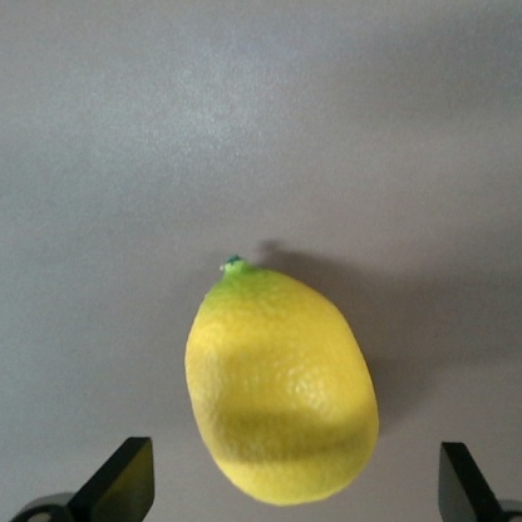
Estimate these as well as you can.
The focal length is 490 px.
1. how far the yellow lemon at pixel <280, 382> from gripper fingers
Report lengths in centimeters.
3.5 centimeters
